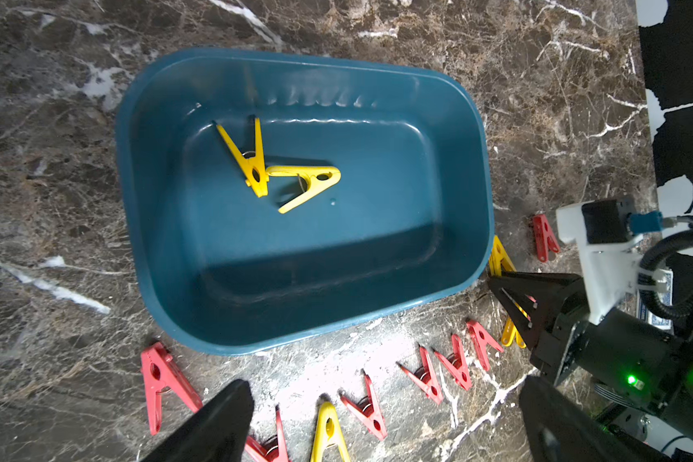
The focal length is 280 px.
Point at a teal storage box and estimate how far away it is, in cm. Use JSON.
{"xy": [379, 249], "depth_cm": 26.4}
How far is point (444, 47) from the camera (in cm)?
30.1
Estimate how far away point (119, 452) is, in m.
0.189
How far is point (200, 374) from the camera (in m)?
0.209
